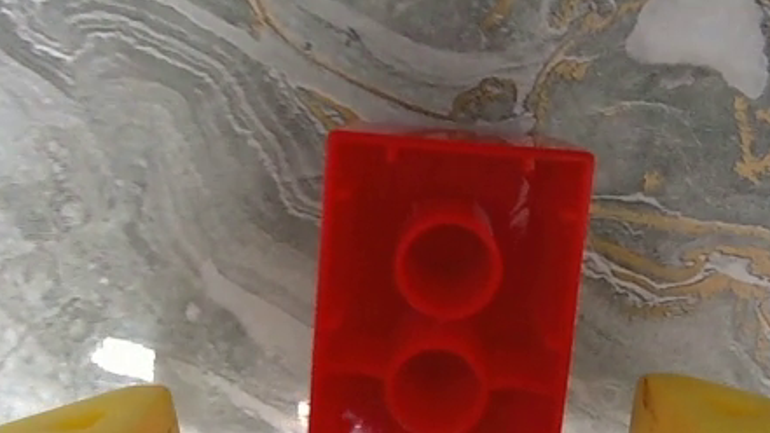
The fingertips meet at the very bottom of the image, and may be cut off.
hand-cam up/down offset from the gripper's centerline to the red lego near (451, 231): 0.028 metres up
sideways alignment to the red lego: 0.006 metres to the right
